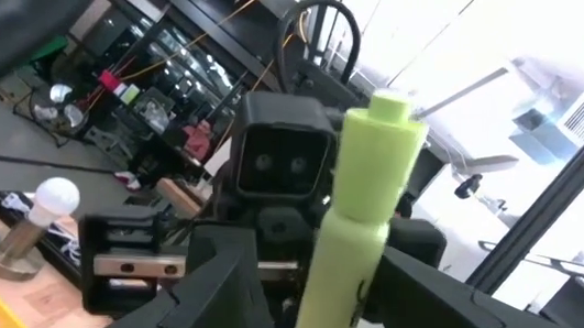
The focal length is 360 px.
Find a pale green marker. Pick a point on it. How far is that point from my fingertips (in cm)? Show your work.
Where the fingertips would meet: pixel (311, 263), depth: about 11.0 cm
Pale green marker: pixel (382, 139), depth: about 7.4 cm
Forward = object depth - fingertip depth = 7.4 - 11.0 = -3.6 cm
Right of the fingertips: about 1.1 cm
Down from the fingertips: about -3.2 cm
Straight-line distance = sqrt(forward^2 + right^2 + down^2) = sqrt((-3.6)^2 + 1.1^2 + (-3.2)^2) = 4.9 cm
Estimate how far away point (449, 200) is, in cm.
426.4
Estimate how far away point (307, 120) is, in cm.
17.6
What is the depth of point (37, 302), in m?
0.507
